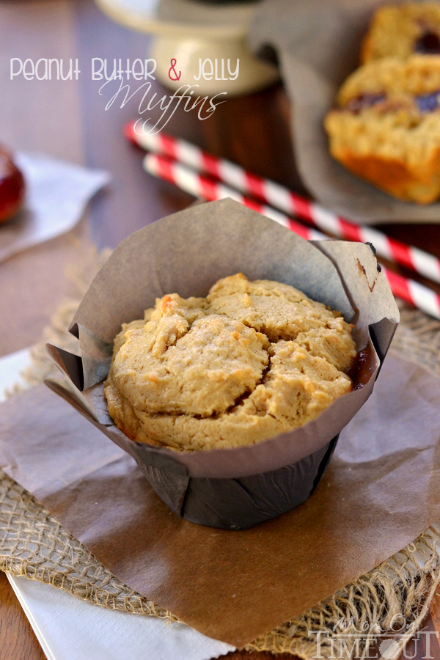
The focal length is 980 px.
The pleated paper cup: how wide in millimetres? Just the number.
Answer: 98
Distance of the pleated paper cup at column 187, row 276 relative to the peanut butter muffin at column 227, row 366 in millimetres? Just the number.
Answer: 53
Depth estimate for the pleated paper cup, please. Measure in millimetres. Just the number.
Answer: 309
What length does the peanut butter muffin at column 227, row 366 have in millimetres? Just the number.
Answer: 70
